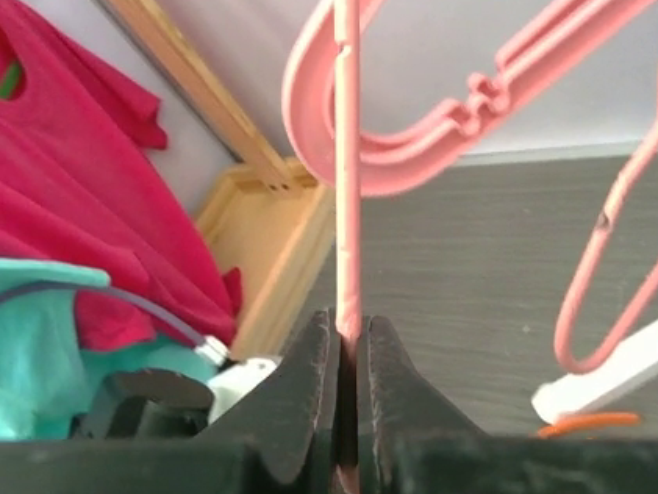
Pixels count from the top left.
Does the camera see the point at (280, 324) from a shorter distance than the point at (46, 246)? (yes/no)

no

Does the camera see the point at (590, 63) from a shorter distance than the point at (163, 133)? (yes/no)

yes

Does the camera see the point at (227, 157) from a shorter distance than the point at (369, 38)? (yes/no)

no

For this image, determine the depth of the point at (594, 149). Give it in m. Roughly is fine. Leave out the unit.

0.69

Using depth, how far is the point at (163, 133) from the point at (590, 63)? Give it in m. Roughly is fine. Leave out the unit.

0.54

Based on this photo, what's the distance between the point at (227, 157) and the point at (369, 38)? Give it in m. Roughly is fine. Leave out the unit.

0.35

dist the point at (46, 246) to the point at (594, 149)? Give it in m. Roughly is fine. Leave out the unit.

0.53

